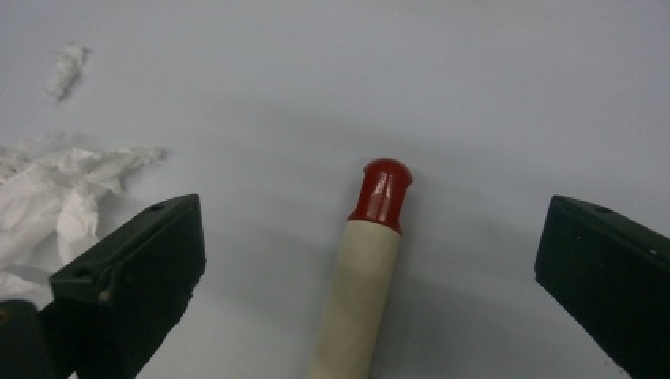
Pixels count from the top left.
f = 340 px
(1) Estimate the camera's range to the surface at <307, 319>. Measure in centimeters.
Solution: 14.2 cm, roughly.
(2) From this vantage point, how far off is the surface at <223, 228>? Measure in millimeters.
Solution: Roughly 159 mm from the viewpoint.
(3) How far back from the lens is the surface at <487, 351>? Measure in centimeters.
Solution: That's 13.5 cm.
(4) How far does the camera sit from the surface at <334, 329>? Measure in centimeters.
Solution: Approximately 12.6 cm.
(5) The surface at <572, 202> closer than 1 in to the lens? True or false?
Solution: False
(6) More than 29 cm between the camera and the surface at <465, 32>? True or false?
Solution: False
